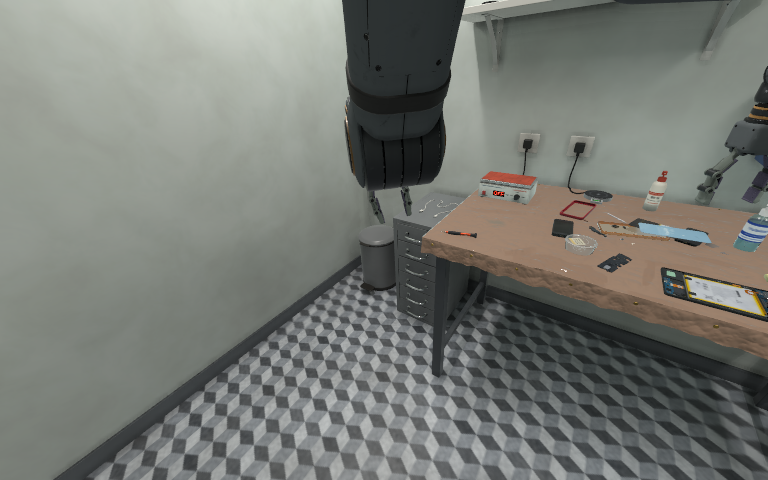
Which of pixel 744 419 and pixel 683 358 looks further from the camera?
pixel 683 358

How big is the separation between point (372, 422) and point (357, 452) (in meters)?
0.120

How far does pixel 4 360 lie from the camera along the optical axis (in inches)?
33.62

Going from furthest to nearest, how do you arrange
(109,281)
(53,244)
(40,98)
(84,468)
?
1. (84,468)
2. (109,281)
3. (53,244)
4. (40,98)

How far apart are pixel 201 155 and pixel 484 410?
5.062 ft

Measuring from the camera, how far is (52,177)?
84.0 centimetres

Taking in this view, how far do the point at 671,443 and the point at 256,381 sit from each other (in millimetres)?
1703

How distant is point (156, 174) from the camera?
1.038 metres

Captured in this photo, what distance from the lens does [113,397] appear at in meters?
1.104

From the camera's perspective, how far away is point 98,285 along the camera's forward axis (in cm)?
98.5

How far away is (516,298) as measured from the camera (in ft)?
5.587

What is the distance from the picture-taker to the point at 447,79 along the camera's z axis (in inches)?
8.72

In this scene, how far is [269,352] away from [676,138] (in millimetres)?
1973

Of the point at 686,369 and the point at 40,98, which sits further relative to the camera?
the point at 686,369

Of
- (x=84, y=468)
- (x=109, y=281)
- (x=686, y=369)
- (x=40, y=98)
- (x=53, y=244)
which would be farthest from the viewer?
(x=686, y=369)

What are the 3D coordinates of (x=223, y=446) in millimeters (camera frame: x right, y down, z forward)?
(-635, 817, 1152)

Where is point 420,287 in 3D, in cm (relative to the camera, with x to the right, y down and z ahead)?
(19.4, 25.2, 154.5)

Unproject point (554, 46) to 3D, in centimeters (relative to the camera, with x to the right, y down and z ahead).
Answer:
(66.1, -75.0, 112.8)

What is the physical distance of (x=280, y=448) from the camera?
1.134 metres

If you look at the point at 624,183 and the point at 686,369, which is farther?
the point at 686,369

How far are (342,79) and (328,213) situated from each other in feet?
2.486

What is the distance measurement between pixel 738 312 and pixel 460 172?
3.759 ft

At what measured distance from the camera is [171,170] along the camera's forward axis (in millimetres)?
1072
